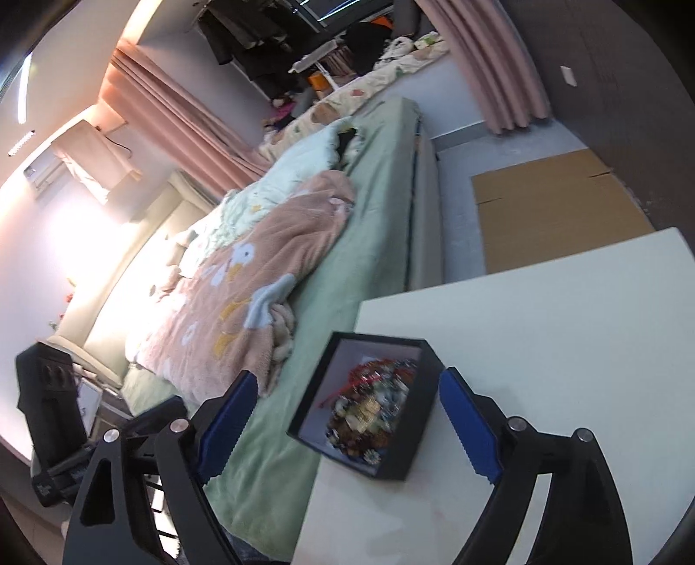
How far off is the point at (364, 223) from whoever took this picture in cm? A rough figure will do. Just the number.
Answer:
52
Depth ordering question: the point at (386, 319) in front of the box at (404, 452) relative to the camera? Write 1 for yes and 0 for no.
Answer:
0
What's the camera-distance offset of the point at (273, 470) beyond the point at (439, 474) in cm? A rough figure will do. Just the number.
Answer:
10
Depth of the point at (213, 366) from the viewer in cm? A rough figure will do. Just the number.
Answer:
38
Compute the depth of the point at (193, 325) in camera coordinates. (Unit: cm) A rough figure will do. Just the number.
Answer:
55
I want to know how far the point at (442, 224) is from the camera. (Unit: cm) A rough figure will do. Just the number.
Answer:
106
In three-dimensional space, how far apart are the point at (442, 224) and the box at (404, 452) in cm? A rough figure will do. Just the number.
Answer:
104
